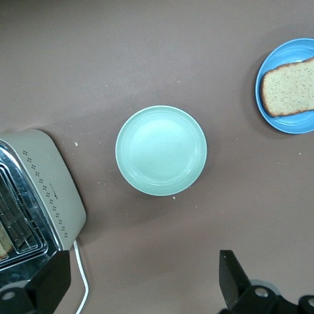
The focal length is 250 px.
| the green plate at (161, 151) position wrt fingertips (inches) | right: 0.3; up: 1.8; forward: 16.0 |
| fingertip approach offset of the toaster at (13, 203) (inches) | 10.4 |
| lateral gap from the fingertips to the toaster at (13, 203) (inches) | left: 9.6 |
